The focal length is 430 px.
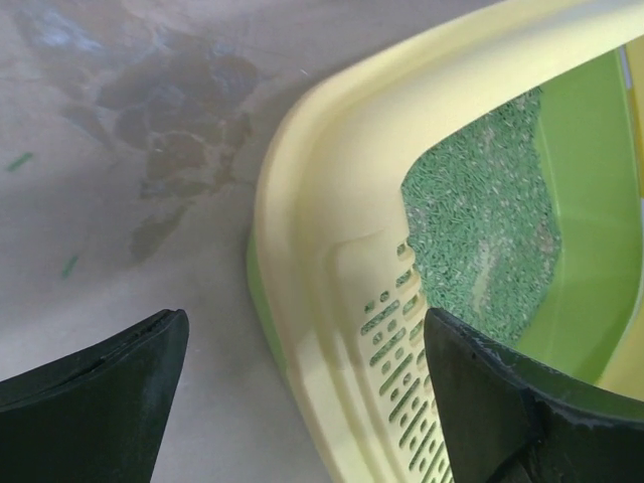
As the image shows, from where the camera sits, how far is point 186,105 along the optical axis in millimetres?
208

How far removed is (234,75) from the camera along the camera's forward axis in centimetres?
22.2

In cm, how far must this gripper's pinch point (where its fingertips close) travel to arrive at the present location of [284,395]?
12.2

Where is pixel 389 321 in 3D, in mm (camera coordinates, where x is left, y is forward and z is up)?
(-26, 163, -30)

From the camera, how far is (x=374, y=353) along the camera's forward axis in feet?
0.519

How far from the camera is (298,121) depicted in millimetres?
148

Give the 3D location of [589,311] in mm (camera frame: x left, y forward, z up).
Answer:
(-255, 406, -67)

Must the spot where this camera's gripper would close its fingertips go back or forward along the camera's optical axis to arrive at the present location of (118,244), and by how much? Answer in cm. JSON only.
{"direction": "forward", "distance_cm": 4.4}

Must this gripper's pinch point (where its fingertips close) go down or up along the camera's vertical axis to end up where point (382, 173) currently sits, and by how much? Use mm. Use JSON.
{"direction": "up", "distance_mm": 50}

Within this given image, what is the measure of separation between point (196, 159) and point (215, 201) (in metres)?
0.023

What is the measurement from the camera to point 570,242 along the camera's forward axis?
437 millimetres

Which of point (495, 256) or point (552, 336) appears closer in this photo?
point (495, 256)

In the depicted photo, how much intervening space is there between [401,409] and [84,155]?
0.551 ft

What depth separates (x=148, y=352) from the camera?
11.5cm

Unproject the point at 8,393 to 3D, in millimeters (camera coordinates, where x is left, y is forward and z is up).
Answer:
(55, 75, -27)

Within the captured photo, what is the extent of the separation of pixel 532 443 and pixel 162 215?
178 mm

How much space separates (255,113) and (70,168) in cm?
9.4

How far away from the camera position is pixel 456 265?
0.339 m

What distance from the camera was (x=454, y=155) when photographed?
0.335 meters

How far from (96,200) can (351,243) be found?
0.116m

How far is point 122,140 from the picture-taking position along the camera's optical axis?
191 mm

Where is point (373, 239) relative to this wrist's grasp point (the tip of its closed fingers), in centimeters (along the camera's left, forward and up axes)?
(-2.4, 0.3, 2.7)

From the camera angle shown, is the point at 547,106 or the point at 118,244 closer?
the point at 118,244

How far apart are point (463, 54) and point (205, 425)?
211 millimetres

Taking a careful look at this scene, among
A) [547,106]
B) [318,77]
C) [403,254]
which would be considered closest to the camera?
[403,254]

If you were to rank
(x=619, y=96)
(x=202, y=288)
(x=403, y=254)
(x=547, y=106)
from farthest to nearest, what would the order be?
(x=547, y=106)
(x=619, y=96)
(x=202, y=288)
(x=403, y=254)
